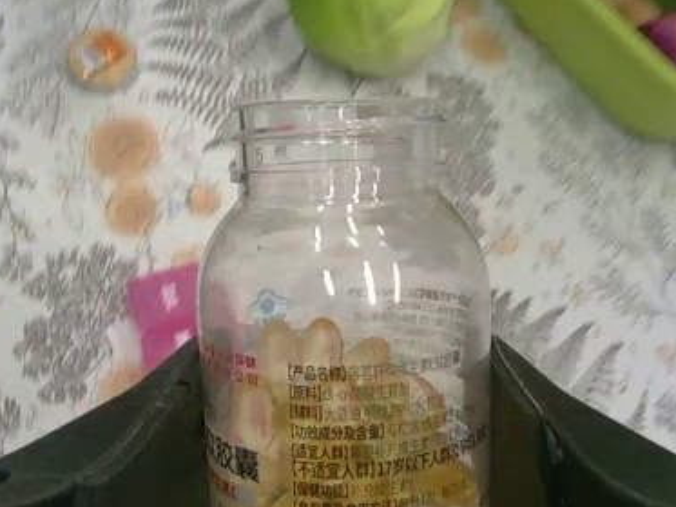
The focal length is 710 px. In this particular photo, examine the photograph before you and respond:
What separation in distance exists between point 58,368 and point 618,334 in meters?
0.302

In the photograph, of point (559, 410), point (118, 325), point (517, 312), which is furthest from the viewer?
point (517, 312)

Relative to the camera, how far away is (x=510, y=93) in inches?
17.91

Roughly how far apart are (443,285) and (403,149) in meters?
0.022

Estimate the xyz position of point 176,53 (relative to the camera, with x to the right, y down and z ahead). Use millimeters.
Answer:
(-98, -122, 437)

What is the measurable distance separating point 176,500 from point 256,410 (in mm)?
19

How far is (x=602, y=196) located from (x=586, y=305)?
0.074 m

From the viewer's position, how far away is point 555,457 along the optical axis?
0.292ft

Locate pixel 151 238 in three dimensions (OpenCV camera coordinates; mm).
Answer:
(-101, -8, 389)

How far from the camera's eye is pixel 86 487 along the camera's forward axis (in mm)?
74

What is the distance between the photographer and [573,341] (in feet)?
1.293

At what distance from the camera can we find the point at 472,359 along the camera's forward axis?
113mm

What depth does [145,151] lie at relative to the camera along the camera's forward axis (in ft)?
1.340

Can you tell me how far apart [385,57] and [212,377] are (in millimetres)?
318

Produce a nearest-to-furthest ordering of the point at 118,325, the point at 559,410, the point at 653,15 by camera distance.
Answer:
1. the point at 559,410
2. the point at 118,325
3. the point at 653,15

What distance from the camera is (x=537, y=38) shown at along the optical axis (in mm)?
462

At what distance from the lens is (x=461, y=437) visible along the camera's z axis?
0.110 meters

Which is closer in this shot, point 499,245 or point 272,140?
point 272,140

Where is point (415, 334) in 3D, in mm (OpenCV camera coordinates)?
(12, 12, 105)

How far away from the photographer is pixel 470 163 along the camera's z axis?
1.414 ft

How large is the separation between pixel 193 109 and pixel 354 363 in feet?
1.141

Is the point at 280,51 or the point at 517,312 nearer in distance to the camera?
the point at 517,312

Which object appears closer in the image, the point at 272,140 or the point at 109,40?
the point at 272,140
